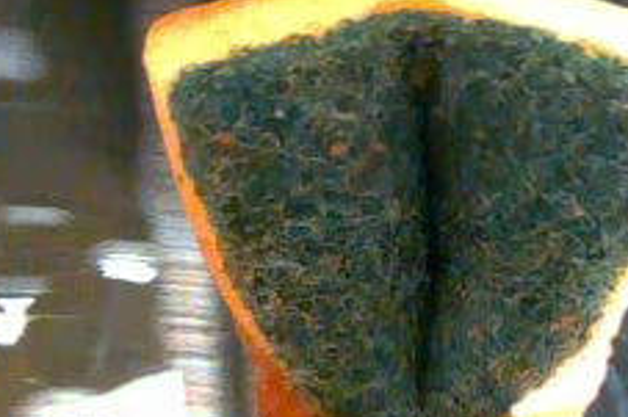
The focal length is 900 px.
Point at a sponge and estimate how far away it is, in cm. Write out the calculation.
Pixel: (435, 122)
Endpoints: (182, 192), (607, 345)
Span in pixels = sqrt((607 - 182)^2 + (345 - 192)^2) = 452 px
Physical span ≈ 4.2 cm
Distance = focal length * physical span / span in pixels = 900 * 4.2 / 452 = 8.4 cm
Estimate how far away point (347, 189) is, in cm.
8.1
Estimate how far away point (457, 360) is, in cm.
8.2
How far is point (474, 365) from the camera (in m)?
0.08
